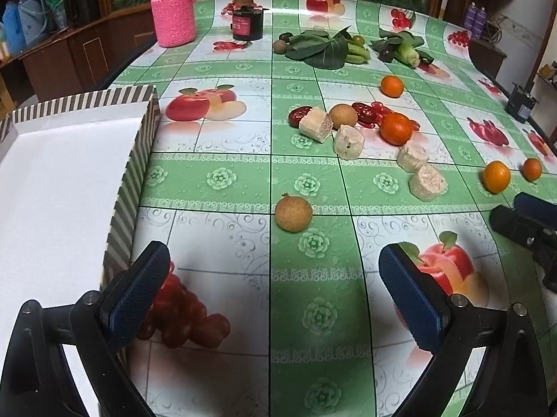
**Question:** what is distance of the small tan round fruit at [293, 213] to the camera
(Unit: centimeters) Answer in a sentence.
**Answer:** Seen from the camera, the small tan round fruit at [293, 213] lies at a depth of 15.5 centimeters.

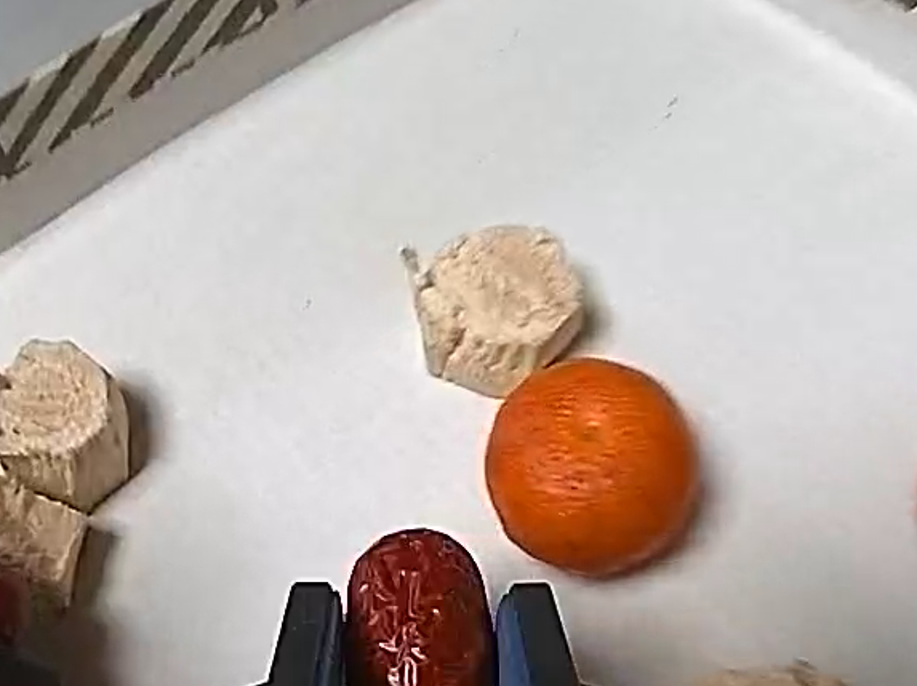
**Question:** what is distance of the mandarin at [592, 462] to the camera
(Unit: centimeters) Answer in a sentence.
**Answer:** Seen from the camera, the mandarin at [592, 462] lies at a depth of 13.7 centimeters.

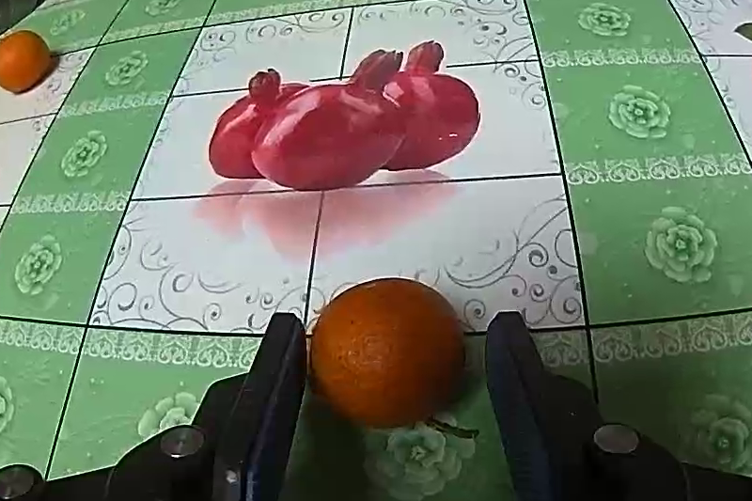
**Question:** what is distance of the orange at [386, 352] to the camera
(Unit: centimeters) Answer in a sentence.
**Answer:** Seen from the camera, the orange at [386, 352] lies at a depth of 10.3 centimeters.

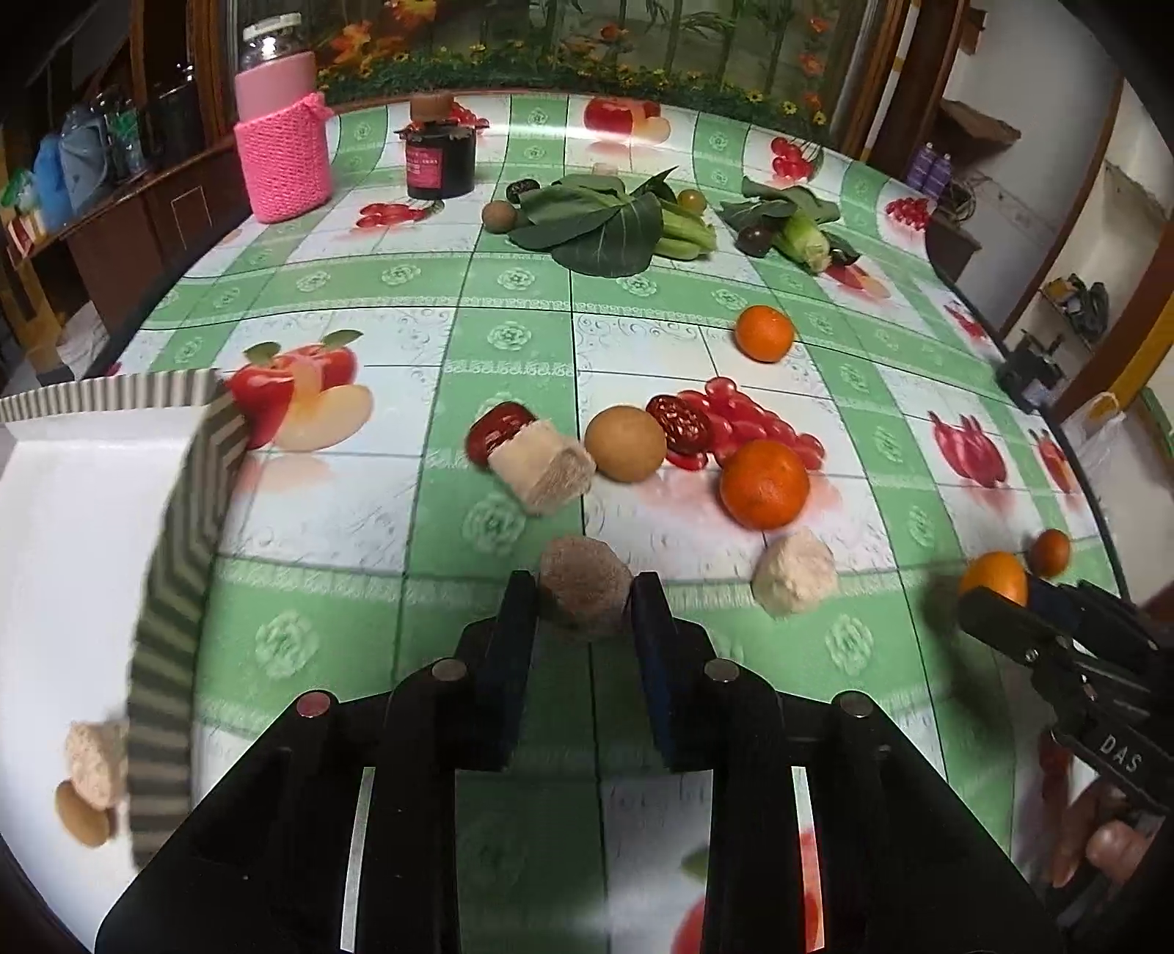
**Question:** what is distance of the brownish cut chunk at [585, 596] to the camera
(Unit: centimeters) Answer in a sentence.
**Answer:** Seen from the camera, the brownish cut chunk at [585, 596] lies at a depth of 11.1 centimeters.

